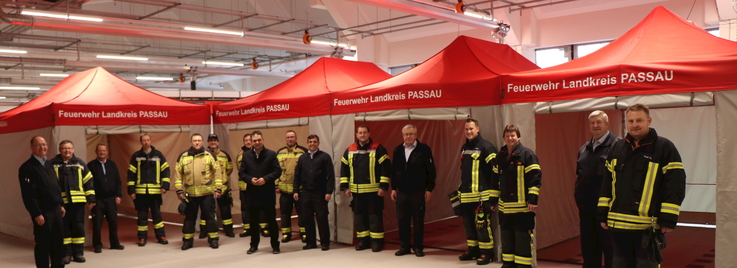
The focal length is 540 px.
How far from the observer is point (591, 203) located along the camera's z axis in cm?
438

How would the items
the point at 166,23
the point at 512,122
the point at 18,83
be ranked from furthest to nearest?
the point at 18,83
the point at 166,23
the point at 512,122

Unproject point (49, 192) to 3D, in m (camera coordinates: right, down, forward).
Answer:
(-3.09, 0.57, 5.22)

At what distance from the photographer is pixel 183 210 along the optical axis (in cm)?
680

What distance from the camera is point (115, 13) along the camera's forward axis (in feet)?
40.8

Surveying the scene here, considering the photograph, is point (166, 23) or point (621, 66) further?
point (166, 23)

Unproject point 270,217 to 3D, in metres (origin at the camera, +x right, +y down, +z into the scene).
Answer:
(-1.12, 0.96, 6.18)

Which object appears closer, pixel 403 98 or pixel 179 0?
pixel 403 98

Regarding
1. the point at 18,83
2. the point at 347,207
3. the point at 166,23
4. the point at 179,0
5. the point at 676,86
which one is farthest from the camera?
the point at 18,83

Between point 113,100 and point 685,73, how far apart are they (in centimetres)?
707

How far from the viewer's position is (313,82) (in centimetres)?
760

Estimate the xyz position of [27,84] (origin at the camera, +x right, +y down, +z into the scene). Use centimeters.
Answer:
(-1197, -174, 1894)

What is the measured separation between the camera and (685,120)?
7711mm

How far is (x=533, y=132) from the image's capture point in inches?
210

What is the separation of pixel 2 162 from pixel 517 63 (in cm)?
806

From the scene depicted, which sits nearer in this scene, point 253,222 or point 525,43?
point 253,222

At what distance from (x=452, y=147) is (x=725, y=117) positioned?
14.4 feet

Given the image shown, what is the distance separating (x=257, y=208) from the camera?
611 cm

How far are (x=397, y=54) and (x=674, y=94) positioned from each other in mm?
12297

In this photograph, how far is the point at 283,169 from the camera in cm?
718

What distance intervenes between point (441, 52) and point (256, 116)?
2.91 metres

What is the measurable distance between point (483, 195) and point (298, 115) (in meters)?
3.01

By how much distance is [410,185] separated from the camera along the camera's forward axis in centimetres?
587
